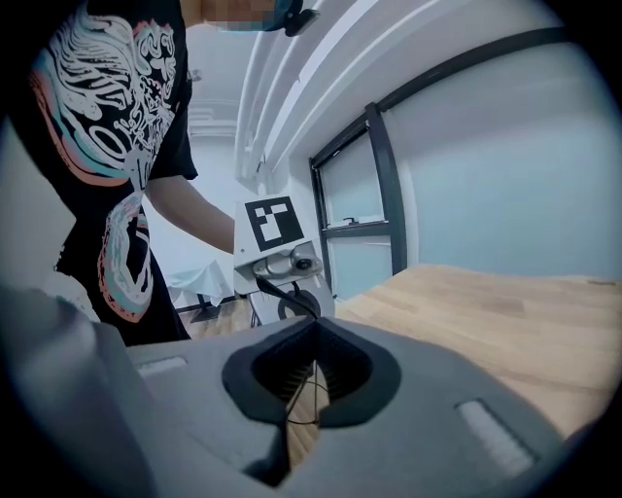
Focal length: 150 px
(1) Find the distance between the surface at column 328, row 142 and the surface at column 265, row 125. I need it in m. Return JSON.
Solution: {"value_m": 0.68}
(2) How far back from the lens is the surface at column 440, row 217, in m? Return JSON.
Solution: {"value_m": 0.75}
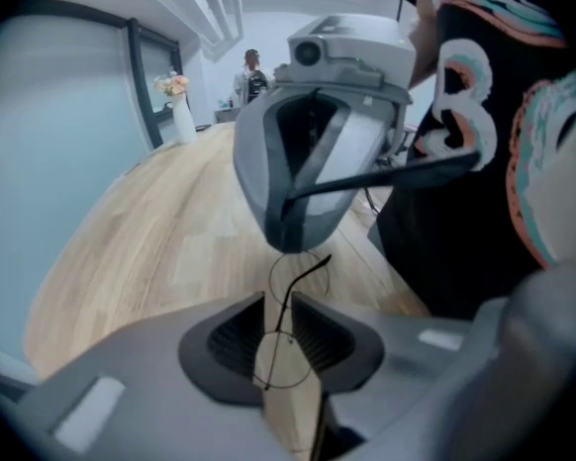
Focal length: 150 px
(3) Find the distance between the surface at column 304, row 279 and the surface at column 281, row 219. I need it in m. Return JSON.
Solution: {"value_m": 0.13}
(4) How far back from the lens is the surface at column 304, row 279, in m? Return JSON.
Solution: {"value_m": 0.18}
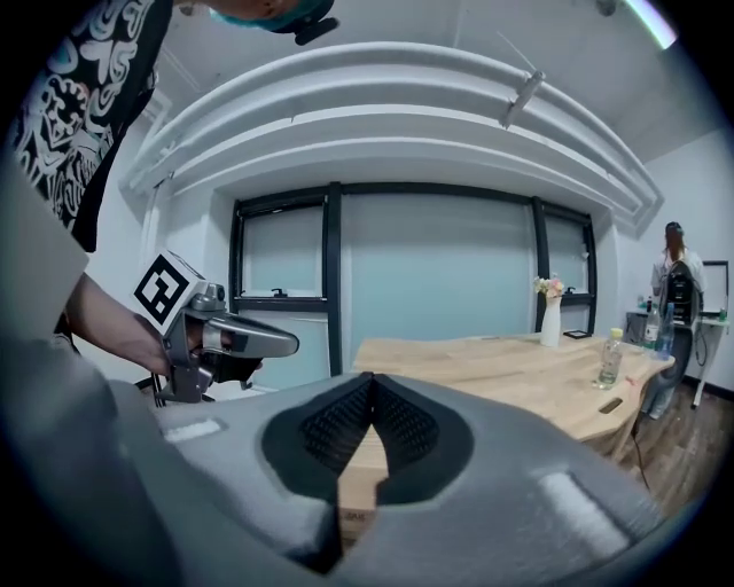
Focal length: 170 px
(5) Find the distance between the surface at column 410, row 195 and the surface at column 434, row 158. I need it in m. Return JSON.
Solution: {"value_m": 0.41}
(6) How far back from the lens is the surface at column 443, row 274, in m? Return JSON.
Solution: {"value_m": 1.34}
